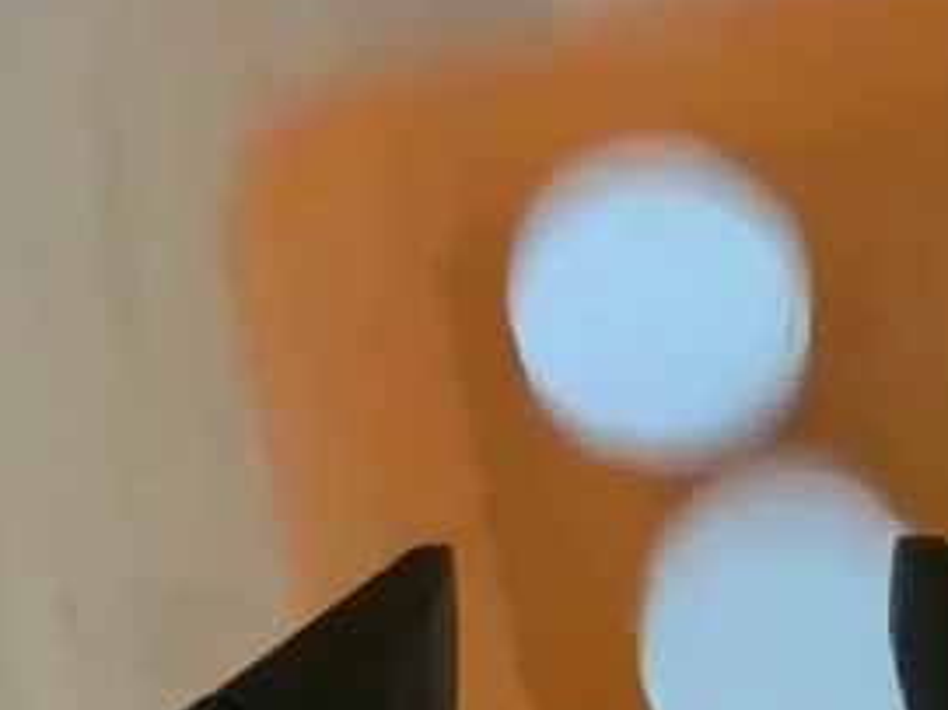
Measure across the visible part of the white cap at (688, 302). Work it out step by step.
True span: about 3.6 cm
Endpoints: (508, 302), (809, 302)
Span in the image = 809 - 508 = 301 px
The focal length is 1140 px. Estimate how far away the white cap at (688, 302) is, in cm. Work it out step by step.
Depth = focal length * true span / span in the image = 1140 * 3.6 / 301 = 13.6 cm
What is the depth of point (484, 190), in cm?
19.9
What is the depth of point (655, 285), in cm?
13.5
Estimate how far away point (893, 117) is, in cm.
18.5
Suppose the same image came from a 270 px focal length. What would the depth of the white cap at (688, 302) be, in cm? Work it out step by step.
Depth = focal length * true span / span in the image = 270 * 3.6 / 301 = 3.2 cm
